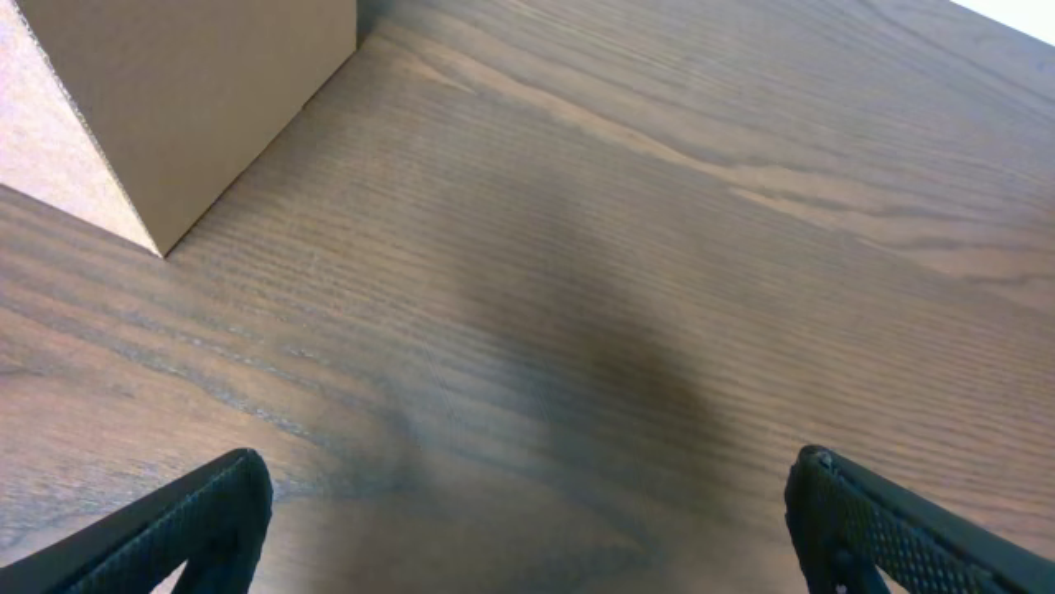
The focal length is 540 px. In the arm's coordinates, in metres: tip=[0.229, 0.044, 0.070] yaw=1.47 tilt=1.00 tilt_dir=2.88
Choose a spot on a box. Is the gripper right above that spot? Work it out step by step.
Box: pixel (155, 88)
Where the gripper would land: (455, 546)
Gap right in the picture ≈ -0.103 m
Gap up in the picture ≈ 0.108 m
Picture right, in the arm's axes = (cos(yaw), sin(yaw)) = (cos(1.47), sin(1.47)) = (0.101, 0.995)
Picture up, in the arm's axes = (-sin(yaw), cos(yaw)) = (-0.995, 0.101)
Move = gap right * picture right + gap up * picture up = -0.103 * (0.101, 0.995) + 0.108 * (-0.995, 0.101) = (-0.118, -0.092) m
Target = tip + move = (0.229, 0.044) + (-0.118, -0.092) = (0.111, -0.048) m
Length of the move = sqrt((-0.118)^2 + (-0.092)^2) = 0.150 m
Lined up (within 0.02 m)? 0.150 >= 0.02, so no
